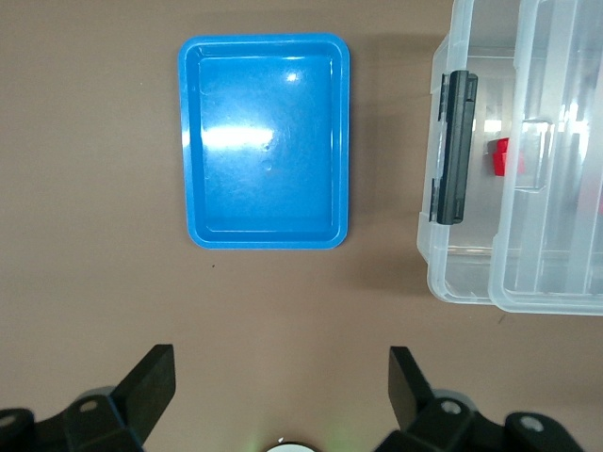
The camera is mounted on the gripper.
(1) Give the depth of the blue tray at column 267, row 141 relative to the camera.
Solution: 603 millimeters.
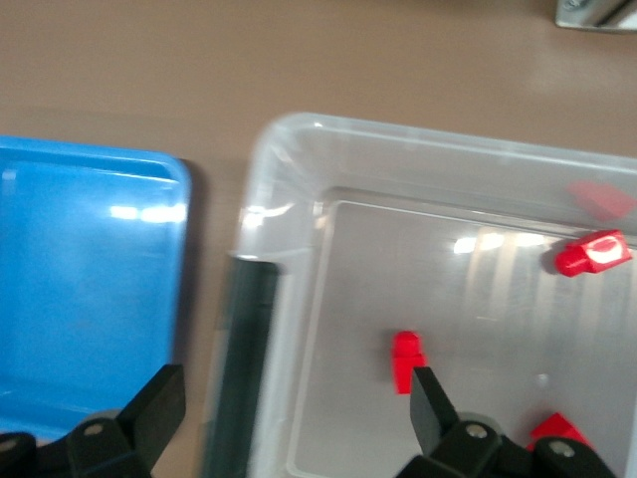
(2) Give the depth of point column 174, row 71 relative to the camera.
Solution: 435 millimeters.
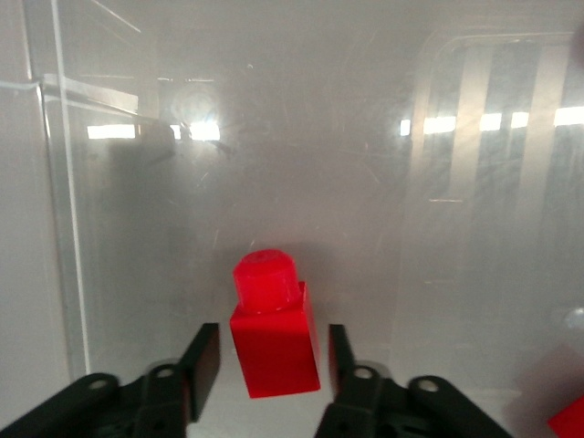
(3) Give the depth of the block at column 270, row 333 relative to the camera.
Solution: 137 millimeters.
